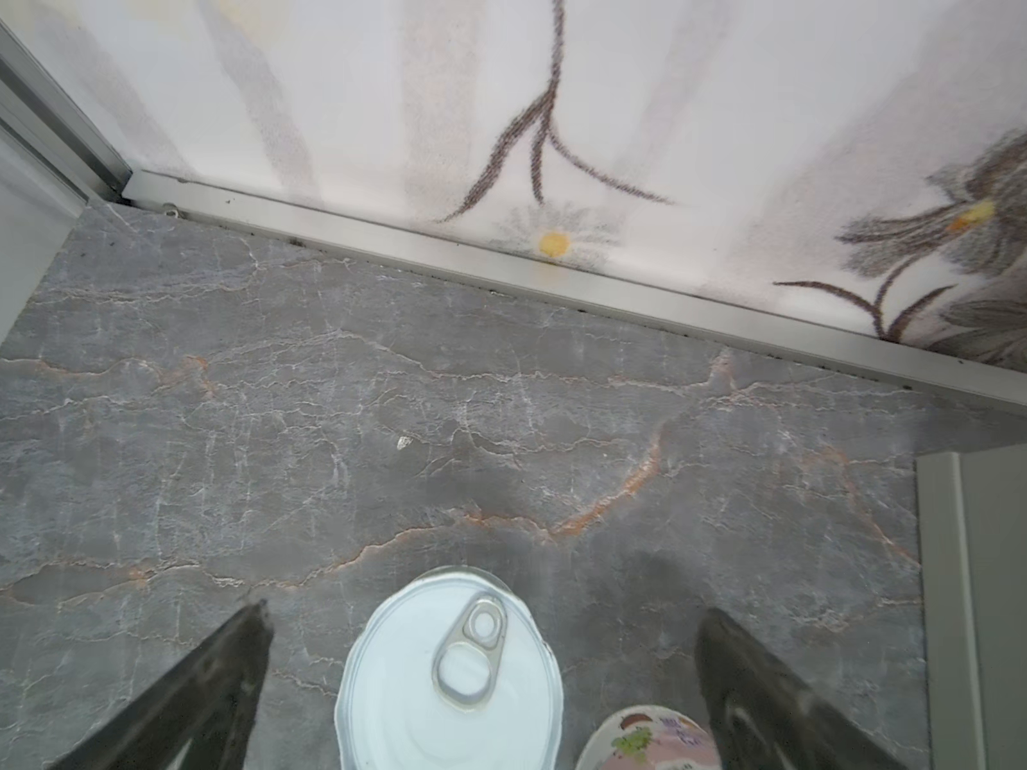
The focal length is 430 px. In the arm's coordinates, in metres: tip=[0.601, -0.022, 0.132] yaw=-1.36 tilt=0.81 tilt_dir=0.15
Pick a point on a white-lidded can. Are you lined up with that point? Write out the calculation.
White-lidded can: at (449, 673)
Where the gripper would land if it went straight down: (466, 596)
Offset right in the image ~ -0.006 m
Offset up in the image ~ -0.022 m
Image right, in the arm's axes = (cos(yaw), sin(yaw)) = (cos(-1.36), sin(-1.36)) = (0.209, -0.978)
Image up, in the arm's axes = (-sin(yaw), cos(yaw)) = (0.978, 0.209)
Move = offset right * image right + offset up * image up = -0.006 * (0.209, -0.978) + (-0.022) * (0.978, 0.209) = (-0.023, 0.001) m
Goal = tip + move = (0.601, -0.022) + (-0.023, 0.001) = (0.578, -0.021) m
Distance to move = sqrt((-0.023)**2 + 0.001**2) = 0.023 m
Lined up (within 0.02 m)? 0.023 >= 0.02, so no
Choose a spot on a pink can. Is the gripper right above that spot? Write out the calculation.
Pink can: at (651, 740)
Where the gripper would land if it went straight down: (466, 596)
Offset right in the image ~ 0.074 m
Offset up in the image ~ -0.053 m
Image right, in the arm's axes = (cos(yaw), sin(yaw)) = (cos(-1.36), sin(-1.36)) = (0.209, -0.978)
Image up, in the arm's axes = (-sin(yaw), cos(yaw)) = (0.978, 0.209)
Move = offset right * image right + offset up * image up = 0.074 * (0.209, -0.978) + (-0.053) * (0.978, 0.209) = (-0.036, -0.083) m
Goal = tip + move = (0.601, -0.022) + (-0.036, -0.083) = (0.565, -0.105) m
Distance to move = sqrt((-0.036)**2 + (-0.083)**2) = 0.090 m
Lined up (within 0.02 m)? 0.090 >= 0.02, so no
